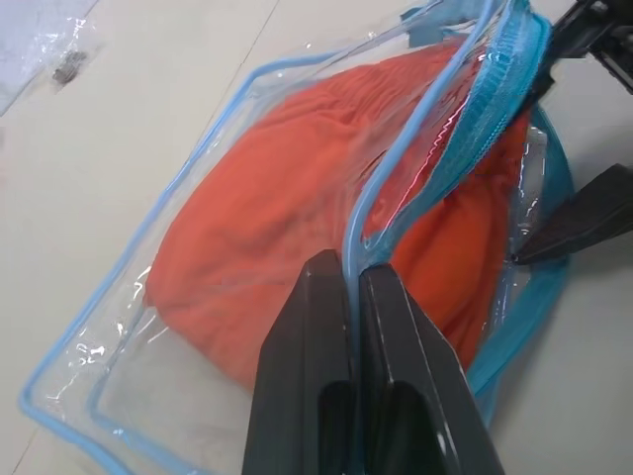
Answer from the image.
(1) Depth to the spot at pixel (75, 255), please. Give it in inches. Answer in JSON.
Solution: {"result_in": 12.3}
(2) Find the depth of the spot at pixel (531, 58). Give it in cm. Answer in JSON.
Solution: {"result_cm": 10.3}
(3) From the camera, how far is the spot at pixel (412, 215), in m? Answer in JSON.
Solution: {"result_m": 0.090}
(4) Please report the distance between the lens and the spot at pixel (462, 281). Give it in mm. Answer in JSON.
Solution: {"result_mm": 144}
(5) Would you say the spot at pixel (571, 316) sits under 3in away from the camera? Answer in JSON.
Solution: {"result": false}
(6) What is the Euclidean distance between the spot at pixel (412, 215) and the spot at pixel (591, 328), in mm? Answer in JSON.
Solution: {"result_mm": 105}
